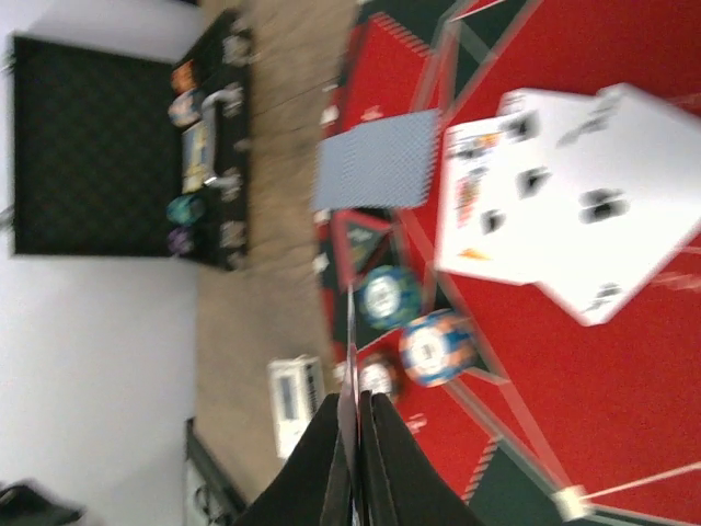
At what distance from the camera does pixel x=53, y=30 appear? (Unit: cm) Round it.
60 centimetres
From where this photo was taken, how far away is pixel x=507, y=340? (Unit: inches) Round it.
9 inches
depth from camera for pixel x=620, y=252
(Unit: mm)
177 millimetres
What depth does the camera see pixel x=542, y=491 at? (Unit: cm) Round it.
21 centimetres
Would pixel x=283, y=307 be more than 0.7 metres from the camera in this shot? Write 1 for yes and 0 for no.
0
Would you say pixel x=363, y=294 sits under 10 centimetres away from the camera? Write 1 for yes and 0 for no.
0
